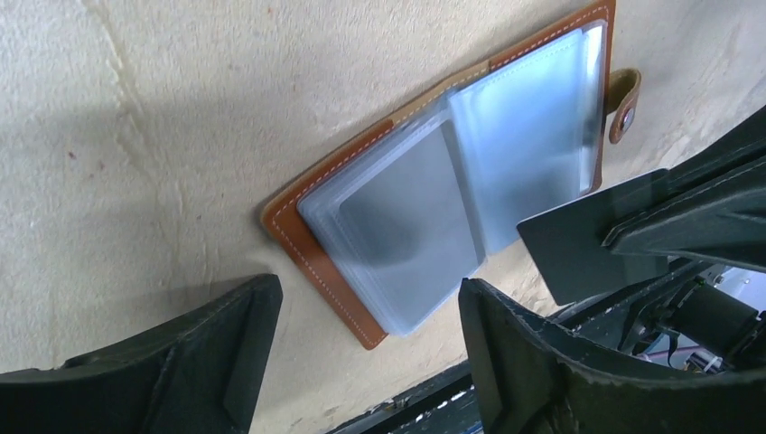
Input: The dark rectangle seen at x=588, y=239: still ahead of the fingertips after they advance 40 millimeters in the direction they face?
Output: no
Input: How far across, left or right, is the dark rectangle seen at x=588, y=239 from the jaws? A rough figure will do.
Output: 89 millimeters to the right
